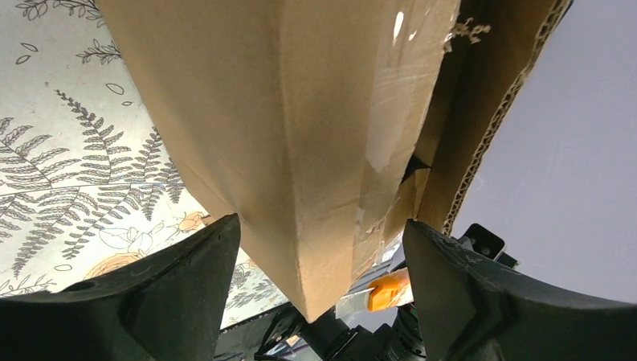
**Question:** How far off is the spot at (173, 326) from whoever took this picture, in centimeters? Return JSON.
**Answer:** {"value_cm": 8.1}

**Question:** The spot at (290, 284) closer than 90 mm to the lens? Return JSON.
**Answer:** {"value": false}

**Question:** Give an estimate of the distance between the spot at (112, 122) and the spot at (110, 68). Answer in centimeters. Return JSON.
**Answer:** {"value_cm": 2.7}

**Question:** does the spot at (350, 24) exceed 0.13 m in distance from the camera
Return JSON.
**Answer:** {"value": false}

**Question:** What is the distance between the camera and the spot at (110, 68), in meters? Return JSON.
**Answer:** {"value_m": 0.157}

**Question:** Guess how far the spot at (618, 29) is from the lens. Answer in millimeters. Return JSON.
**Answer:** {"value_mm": 593}

